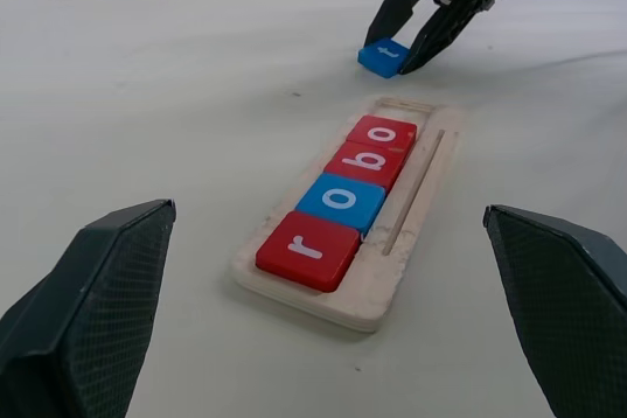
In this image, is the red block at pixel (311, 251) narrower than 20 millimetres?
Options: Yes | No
No
